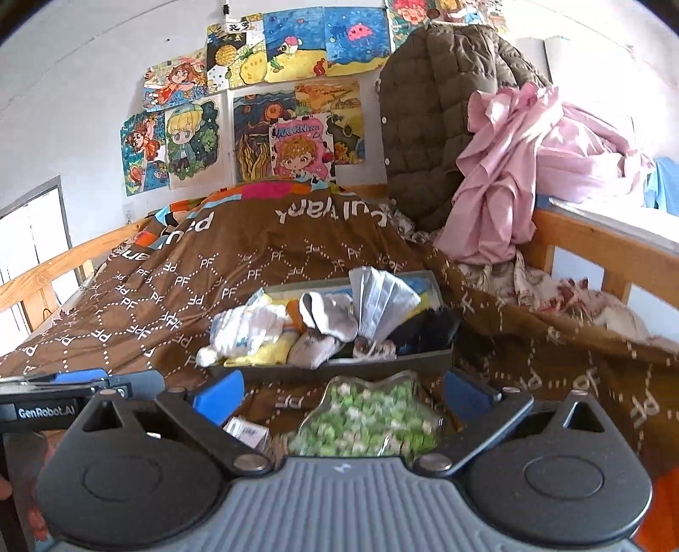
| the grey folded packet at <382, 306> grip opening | 3.6 inches. |
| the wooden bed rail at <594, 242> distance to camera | 13.9 inches. |
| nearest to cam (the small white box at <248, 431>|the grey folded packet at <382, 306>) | The small white box. |
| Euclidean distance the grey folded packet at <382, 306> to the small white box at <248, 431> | 9.2 inches. |
